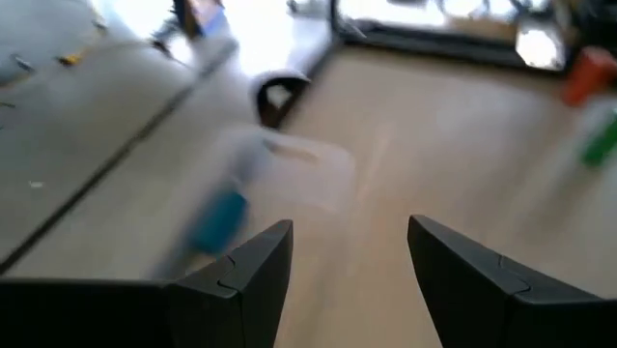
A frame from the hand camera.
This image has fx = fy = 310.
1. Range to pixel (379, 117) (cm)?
42.2 cm.
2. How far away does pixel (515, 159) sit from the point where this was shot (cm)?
35.7 cm.
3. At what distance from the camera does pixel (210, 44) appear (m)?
2.398 m.
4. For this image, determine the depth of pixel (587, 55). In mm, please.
379 mm.
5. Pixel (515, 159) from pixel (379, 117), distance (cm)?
16.8 cm.
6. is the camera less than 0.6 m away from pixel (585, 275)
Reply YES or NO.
YES.
